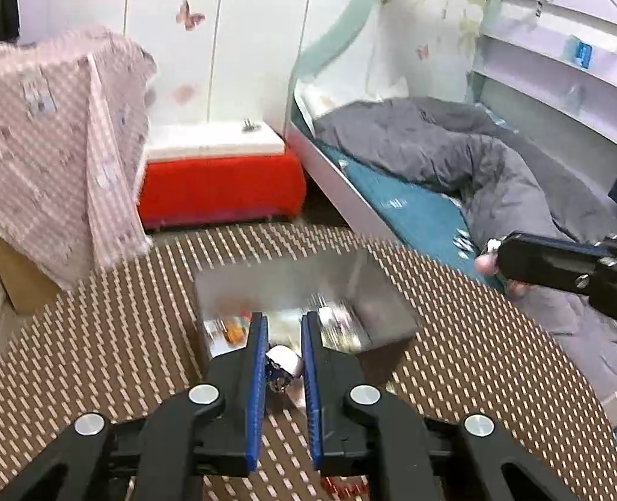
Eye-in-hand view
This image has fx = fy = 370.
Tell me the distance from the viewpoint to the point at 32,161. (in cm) roughly 72.6cm
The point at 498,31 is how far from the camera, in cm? roughly 165.7cm
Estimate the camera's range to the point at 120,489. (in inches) roughly 2.4in
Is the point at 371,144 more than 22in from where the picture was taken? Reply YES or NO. YES
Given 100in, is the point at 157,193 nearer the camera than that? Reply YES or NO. YES
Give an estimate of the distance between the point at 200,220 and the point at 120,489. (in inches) roughly 58.9in
